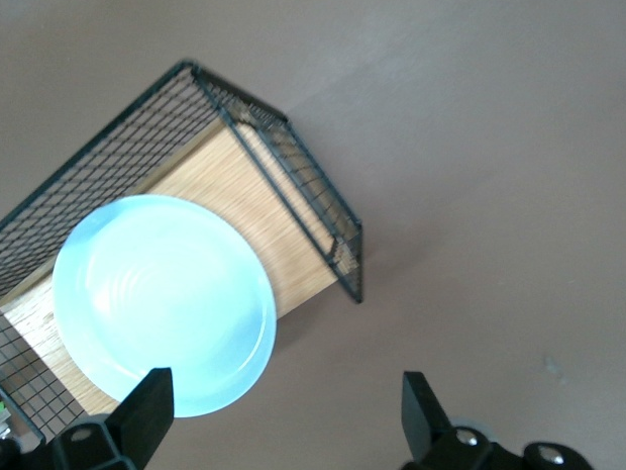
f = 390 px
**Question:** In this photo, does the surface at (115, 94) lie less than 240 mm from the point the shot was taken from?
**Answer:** No.

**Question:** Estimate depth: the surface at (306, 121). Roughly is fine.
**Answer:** 441 mm.

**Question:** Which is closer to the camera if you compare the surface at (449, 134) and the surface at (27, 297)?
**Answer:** The surface at (27, 297).

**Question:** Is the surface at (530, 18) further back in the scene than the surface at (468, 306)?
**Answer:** No.

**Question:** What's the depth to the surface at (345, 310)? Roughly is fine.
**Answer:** 482 mm.

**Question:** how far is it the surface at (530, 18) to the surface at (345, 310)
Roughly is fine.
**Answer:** 372 mm.

